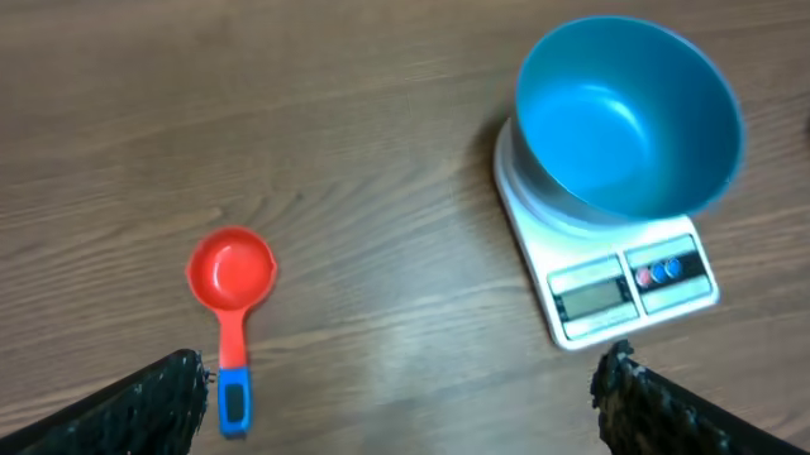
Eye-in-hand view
Along the gripper's pointing direction, the white scale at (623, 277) lies ahead of the fingertips by 8.6 inches.
The display lies to the gripper's right.
I need to move sideways to line up with the white scale, and the move is 7.1 inches right.
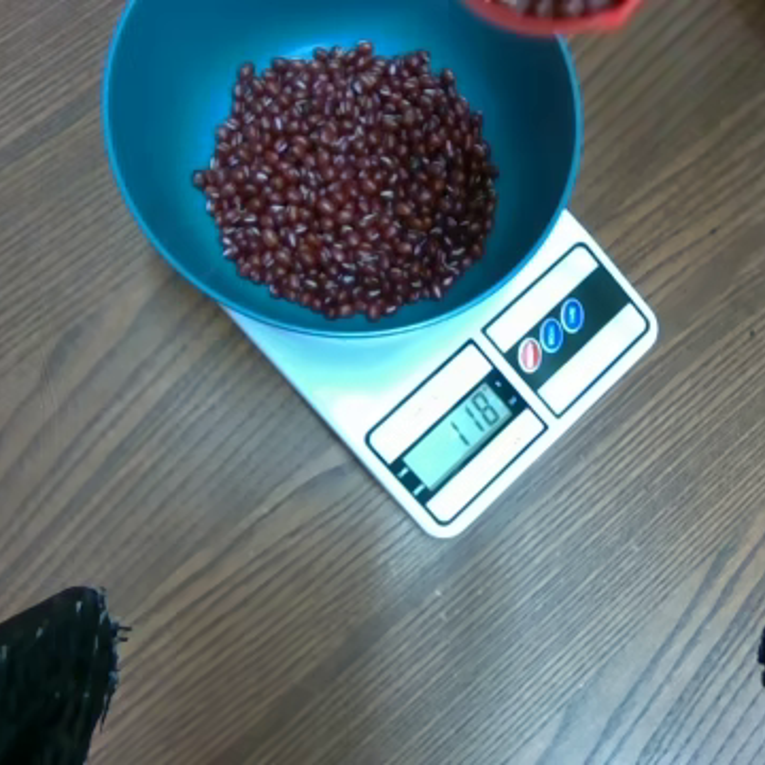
Along the gripper's pointing direction, the blue bowl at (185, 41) lies ahead of the fingertips by 8.8 inches.
The blue bowl lies to the gripper's left.
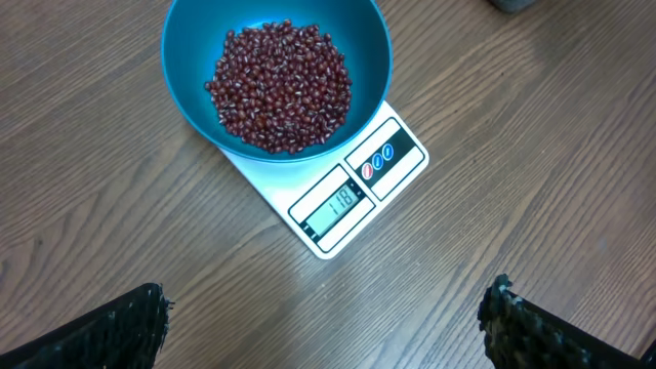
Along the gripper's pointing direction, the white scale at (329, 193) lies ahead of the fingertips by 8.2 inches.
The blue bowl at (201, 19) lies to the gripper's left.
